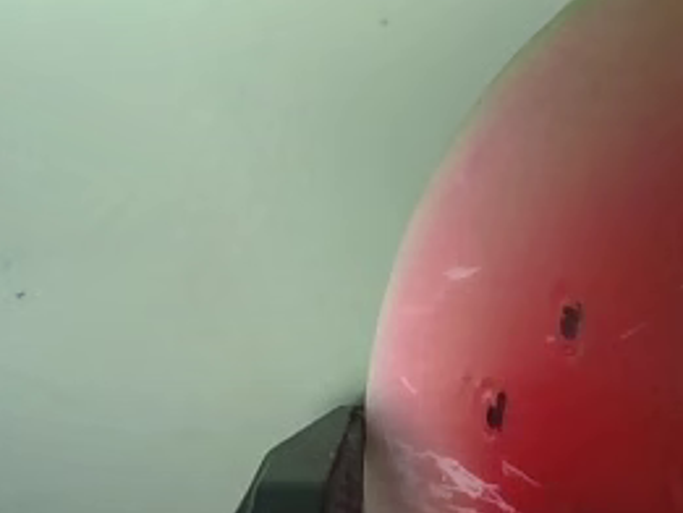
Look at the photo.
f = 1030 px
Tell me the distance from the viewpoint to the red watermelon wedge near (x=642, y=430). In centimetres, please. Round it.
about 9 centimetres

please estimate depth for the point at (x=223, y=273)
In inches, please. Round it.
about 5 inches

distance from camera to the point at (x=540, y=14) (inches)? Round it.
about 6 inches

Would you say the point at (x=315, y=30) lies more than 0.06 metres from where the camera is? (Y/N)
Y

